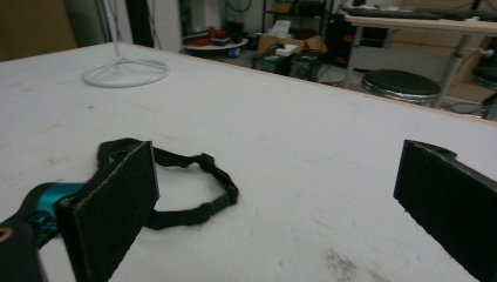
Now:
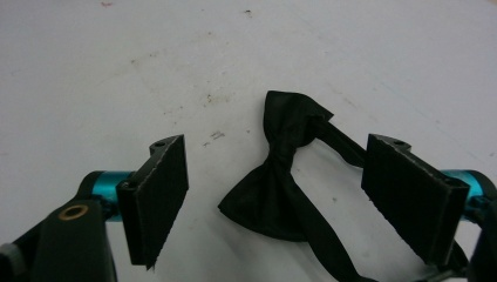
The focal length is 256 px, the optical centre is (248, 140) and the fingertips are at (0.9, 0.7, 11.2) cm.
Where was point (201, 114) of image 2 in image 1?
[42, 173]
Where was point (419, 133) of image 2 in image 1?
[217, 141]
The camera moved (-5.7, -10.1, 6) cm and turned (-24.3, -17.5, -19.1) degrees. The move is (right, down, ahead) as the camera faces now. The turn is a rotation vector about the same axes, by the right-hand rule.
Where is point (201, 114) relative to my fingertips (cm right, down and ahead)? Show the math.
Match in image 1: (42, 173)
Lens distortion: small
With the camera's turn undone = (42, 173) rotated by (24.3, 17.5, 19.1) degrees = (154, 15)
Disparity in y = 15 - 114 = -99 px
Pixels from centre = 15 - 140 = -125 px
Depth = (focal length × move down - pixels from centre × move ahead) / disparity = (256 × (-10.1) - (-125) × 6) / (-99) = (-2585.6 - (-750)) / (-99) = -1835.6 / (-99) = 18.5 cm
Right of the camera = (x - centre x) × depth / focal length = (201 - 248) × 18.5 / 256 = -3.4 cm
Down from the camera = (y - centre y) × depth / focal length = (114 - 140) × 18.5 / 256 = -1.9 cm
Offset = (right, down, depth) - fingertips = (-3.4, -1.9, 18.5) - (0.9, 0.7, 11.2) = (-4.3, -2.6, 7.3) cm
Would the fingertips close on that exact spot? no
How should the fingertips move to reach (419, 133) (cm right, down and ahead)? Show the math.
Match in image 1: (217, 141)
Lens distortion: small
With the camera's turn undone = (217, 141) rotated by (24.3, 17.5, 19.1) degrees = (318, 28)
Disparity in y = 28 - 133 = -105 px
Pixels from centre = 28 - 140 = -112 px
Depth = (focal length × move down - pixels from centre × move ahead) / disparity = (256 × (-10.1) - (-112) × 6) / (-105) = (-2585.6 - (-672)) / (-105) = -1913.6 / (-105) = 18.2 cm
Right of the camera ≈ 12.3 cm
Down from the camera ≈ -0.5 cm
Offset = (right, down, depth) - fingertips = (12.3, -0.5, 18.2) - (0.9, 0.7, 11.2) = (11.4, -1.2, 7.0) cm
Would the fingertips close on that exact spot? no
